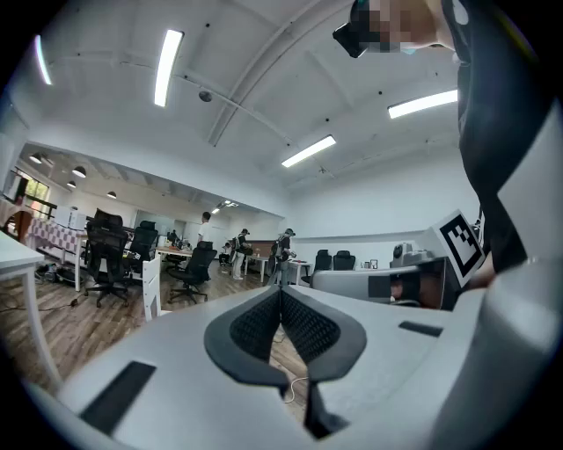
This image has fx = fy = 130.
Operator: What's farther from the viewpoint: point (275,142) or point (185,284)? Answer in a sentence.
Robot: Comparing how far point (275,142) and point (185,284) are from the camera, the farther is point (275,142).
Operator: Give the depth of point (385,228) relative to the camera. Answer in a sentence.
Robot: Seen from the camera, point (385,228) lies at a depth of 230 cm.
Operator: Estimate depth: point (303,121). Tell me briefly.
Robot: The range from the camera to point (303,121) is 217 cm.
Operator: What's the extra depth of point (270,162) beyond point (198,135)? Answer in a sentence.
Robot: Measured from the camera, point (270,162) sits behind point (198,135) by 93 cm.
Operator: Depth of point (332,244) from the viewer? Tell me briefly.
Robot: The picture puts point (332,244) at a depth of 313 cm.
